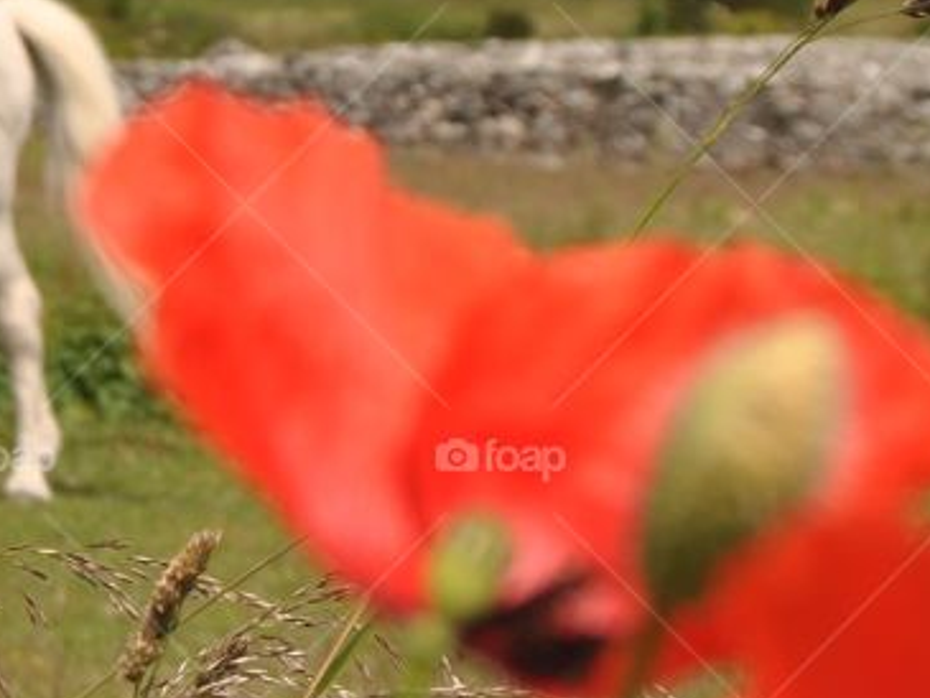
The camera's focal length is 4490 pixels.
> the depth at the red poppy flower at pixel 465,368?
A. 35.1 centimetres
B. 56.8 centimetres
A
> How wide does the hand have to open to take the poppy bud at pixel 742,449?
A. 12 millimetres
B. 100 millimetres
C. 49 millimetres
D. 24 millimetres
A
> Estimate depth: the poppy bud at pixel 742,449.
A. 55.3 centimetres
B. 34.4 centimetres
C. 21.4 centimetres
B
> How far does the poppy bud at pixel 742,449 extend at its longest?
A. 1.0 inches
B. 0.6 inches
A
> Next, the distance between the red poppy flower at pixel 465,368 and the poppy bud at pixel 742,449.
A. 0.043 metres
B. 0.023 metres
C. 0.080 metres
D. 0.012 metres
B
